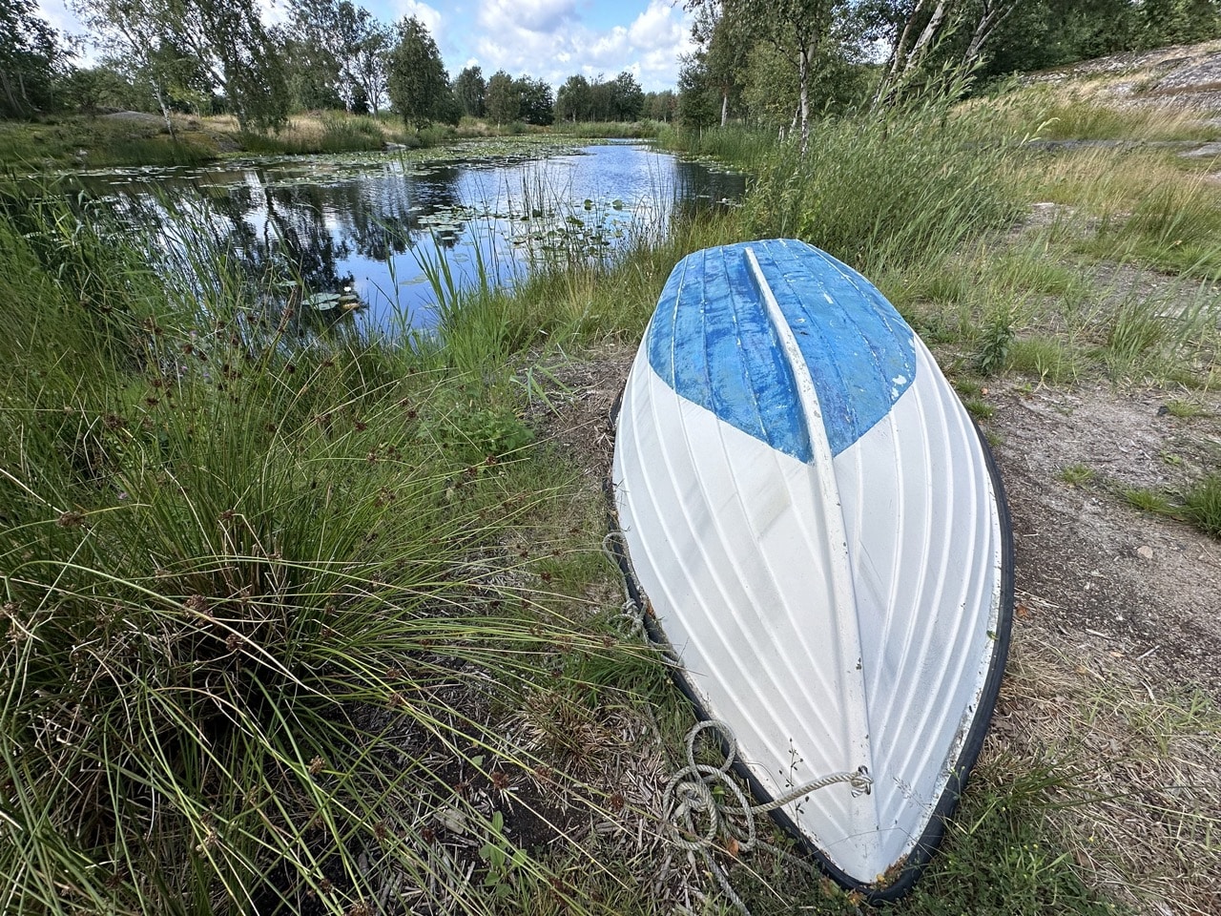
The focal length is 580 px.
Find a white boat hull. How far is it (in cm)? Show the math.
Location: (828, 598)
Edges: (672, 281), (925, 858)
Span in the image = √((925 - 672)² + (858 - 281)²) = 630 px
True span ≈ 220.0 cm
Depth = focal length × true span / span in the image = 580 × 220.0 / 630 = 202.5 cm
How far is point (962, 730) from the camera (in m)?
1.936
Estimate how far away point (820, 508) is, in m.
2.032
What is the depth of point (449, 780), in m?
2.068
